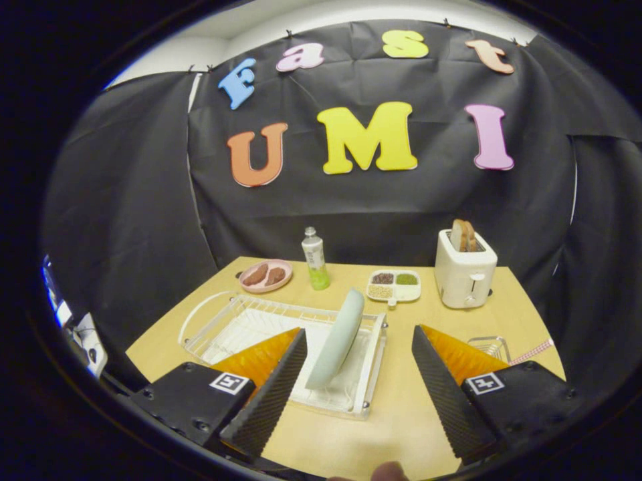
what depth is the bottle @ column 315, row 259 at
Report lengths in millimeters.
The depth is 630 mm.
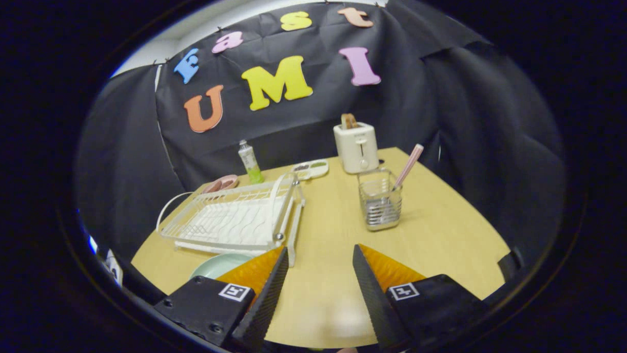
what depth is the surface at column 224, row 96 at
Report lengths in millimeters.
The depth is 739 mm.
